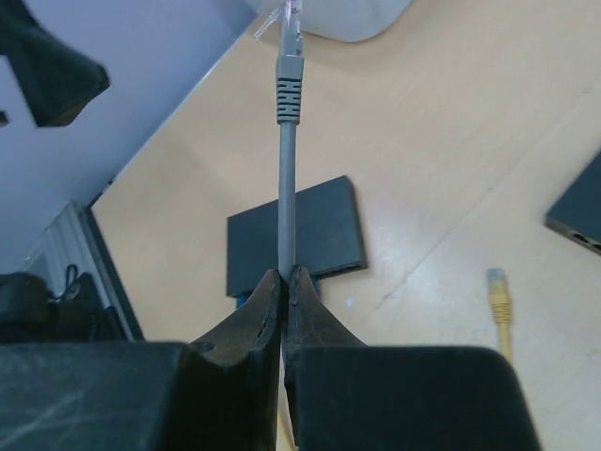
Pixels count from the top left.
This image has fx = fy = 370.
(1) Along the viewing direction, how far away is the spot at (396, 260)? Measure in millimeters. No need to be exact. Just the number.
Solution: 357
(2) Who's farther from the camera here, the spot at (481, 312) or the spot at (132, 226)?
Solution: spot at (132, 226)
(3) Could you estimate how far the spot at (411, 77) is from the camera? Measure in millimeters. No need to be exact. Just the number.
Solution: 431
